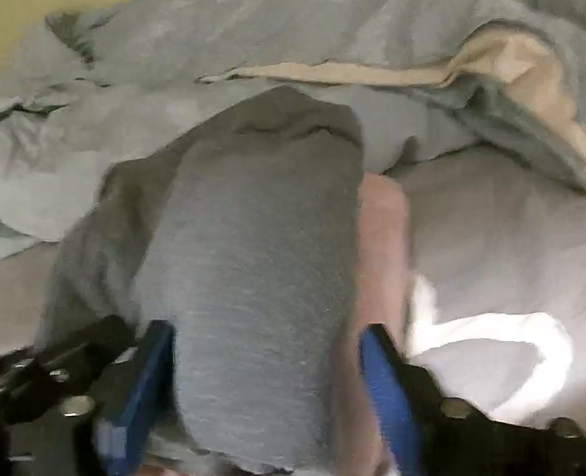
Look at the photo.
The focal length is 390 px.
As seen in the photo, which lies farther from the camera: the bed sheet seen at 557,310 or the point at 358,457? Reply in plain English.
The bed sheet seen at 557,310 is further away.
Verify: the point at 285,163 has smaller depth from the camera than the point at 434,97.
Yep
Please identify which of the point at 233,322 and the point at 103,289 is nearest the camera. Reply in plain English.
The point at 233,322 is closer.
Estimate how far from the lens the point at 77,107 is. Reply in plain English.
It's roughly 42.9 centimetres from the lens.
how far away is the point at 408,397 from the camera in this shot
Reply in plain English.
Roughly 8.1 centimetres.
